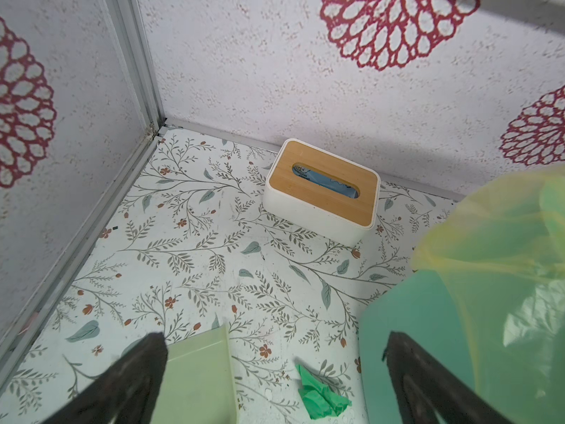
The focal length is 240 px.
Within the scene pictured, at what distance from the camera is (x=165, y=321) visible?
0.30 meters

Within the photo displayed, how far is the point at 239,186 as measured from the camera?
17.00 inches

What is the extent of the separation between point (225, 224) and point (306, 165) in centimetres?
16.5

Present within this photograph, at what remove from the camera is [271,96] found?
0.45 meters

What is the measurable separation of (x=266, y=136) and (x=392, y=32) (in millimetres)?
276

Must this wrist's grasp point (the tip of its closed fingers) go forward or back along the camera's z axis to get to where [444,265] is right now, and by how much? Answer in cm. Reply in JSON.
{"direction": "forward", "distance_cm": 6.5}

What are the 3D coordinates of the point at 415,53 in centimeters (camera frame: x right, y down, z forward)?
(20.1, -22.6, 36.5)

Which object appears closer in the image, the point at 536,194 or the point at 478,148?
the point at 536,194

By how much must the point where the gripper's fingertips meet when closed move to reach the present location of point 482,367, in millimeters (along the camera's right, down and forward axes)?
(102, 21, 26)

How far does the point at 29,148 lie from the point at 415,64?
54.8 centimetres

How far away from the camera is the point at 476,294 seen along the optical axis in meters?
0.13

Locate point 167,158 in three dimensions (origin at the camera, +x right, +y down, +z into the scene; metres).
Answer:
(-0.215, -0.093, 0.436)

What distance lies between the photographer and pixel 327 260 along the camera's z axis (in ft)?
1.27

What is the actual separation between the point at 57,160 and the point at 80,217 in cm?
10.1

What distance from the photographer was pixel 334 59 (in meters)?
0.39

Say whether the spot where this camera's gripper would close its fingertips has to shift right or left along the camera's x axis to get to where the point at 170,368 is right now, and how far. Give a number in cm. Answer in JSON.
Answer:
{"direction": "left", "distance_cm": 12.9}

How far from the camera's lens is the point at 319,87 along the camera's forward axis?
0.42m

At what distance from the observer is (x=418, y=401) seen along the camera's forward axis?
0.08 metres

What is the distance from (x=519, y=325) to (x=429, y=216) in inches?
16.05

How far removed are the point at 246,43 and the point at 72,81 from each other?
0.843ft

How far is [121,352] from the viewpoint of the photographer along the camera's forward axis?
0.28 m

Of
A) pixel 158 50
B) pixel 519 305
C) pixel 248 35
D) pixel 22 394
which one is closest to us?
pixel 519 305

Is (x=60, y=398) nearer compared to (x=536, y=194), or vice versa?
(x=536, y=194)

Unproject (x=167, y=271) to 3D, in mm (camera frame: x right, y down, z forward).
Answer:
(-164, 79, 335)

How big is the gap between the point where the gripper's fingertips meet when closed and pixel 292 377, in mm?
248

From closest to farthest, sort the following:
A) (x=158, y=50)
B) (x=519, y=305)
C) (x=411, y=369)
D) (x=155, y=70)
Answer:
(x=411, y=369), (x=519, y=305), (x=158, y=50), (x=155, y=70)

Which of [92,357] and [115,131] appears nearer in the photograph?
[92,357]
